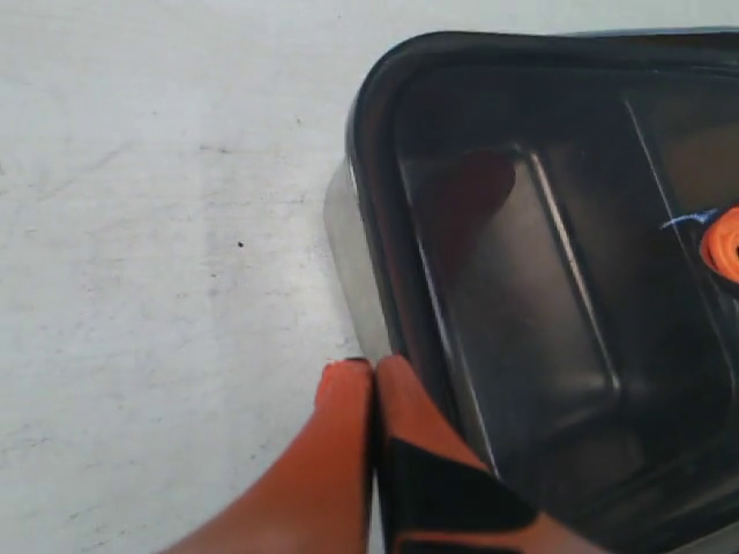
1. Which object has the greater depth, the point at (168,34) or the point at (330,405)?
The point at (168,34).
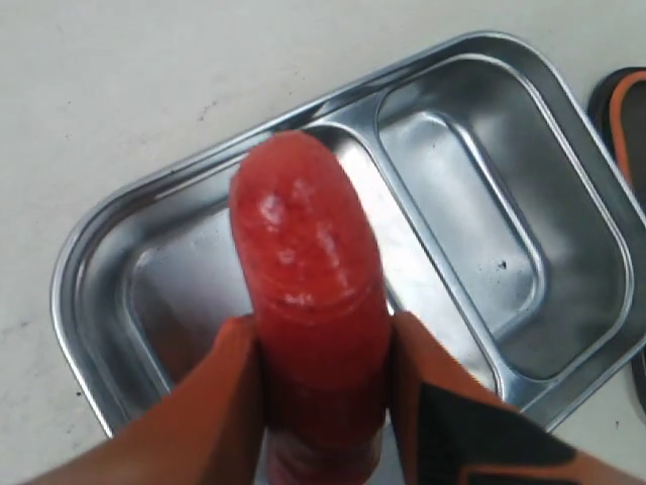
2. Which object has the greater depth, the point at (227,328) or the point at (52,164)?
The point at (52,164).
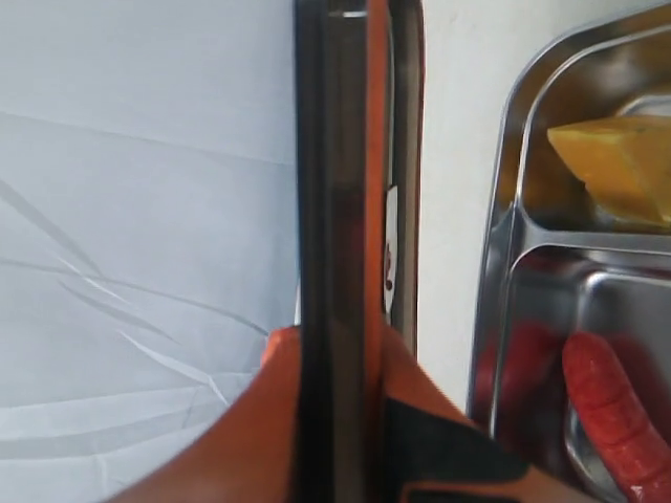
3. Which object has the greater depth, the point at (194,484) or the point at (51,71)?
The point at (51,71).
